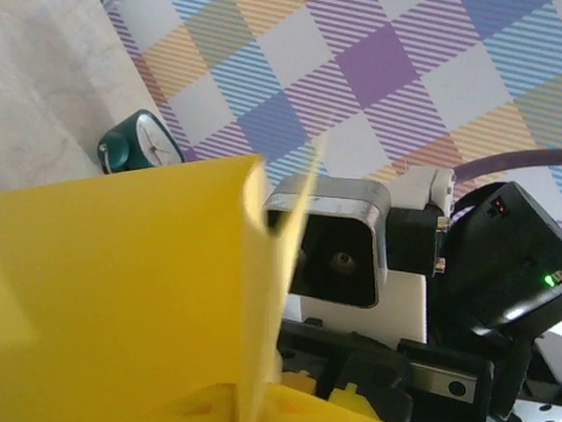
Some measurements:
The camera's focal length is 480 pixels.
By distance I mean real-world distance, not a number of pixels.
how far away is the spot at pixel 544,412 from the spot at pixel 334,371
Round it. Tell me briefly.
Approximately 17 centimeters.
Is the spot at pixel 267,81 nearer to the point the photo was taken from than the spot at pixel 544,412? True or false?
False
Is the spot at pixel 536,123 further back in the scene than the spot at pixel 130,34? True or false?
False
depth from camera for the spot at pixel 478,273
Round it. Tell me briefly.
The spot at pixel 478,273 sits about 23 centimeters away.
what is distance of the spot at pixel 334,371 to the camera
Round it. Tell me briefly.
I'd estimate 18 centimeters.
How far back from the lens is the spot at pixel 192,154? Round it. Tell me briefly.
Close to 78 centimeters.
